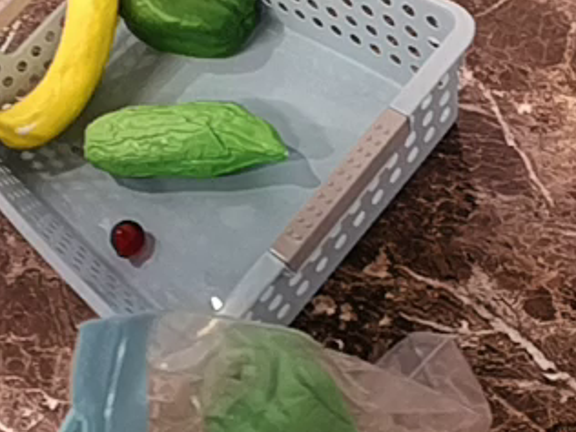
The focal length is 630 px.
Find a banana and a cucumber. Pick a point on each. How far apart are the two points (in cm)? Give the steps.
Banana: pixel (44, 113), depth ≈ 35.4 cm
Cucumber: pixel (190, 141), depth ≈ 32.9 cm
Difference in the image plane ≈ 10.5 cm
Depth difference = 35.4 − 32.9 = 2.5 cm
Distance = √(difference in the image plane² + depth difference²) = √(10.5² + 2.5²) = 10.8 cm
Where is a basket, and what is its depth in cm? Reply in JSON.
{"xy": [349, 64], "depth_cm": 36.9}
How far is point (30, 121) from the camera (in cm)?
35.5
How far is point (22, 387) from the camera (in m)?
0.343
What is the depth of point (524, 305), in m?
0.298
